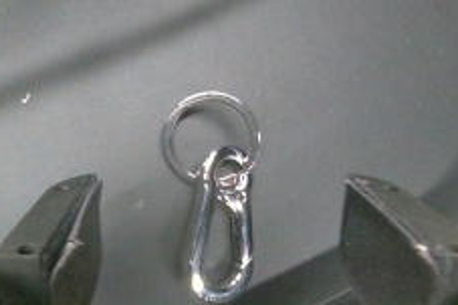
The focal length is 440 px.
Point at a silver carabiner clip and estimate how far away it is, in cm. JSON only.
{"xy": [224, 190], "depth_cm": 14.5}
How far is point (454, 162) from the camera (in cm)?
15.8
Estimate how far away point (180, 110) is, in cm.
14.5
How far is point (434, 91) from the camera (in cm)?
15.8
